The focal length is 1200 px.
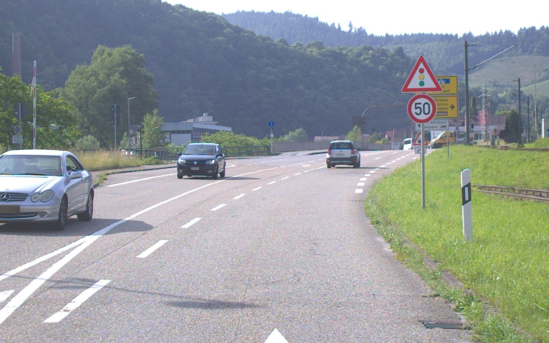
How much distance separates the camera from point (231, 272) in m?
13.3

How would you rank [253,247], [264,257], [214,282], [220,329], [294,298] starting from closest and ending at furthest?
[220,329]
[294,298]
[214,282]
[264,257]
[253,247]

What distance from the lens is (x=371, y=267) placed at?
554 inches

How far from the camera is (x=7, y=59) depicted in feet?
259

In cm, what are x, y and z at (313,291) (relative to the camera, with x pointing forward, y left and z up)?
(1175, -38, -117)

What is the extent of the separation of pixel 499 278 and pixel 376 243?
6.02 meters

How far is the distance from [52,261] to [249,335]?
552cm

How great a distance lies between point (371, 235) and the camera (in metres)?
19.1

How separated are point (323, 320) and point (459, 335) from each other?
4.02 feet

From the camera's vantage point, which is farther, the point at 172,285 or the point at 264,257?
the point at 264,257

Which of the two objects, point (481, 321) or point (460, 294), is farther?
point (460, 294)

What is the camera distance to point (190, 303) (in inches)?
429

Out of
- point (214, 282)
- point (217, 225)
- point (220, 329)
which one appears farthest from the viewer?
point (217, 225)

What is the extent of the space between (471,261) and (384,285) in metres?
1.36

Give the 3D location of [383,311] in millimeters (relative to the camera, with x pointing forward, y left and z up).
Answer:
(10593, -962, -1230)

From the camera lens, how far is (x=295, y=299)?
1120 centimetres

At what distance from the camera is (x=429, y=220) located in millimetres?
19554

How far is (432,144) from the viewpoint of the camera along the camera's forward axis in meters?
63.3

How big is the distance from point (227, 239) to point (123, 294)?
6.49m

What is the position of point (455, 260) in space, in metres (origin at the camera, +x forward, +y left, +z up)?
(13.83, -2.09, -1.02)

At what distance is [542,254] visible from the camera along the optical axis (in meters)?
13.5

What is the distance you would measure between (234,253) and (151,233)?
333cm

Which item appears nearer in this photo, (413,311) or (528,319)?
(528,319)
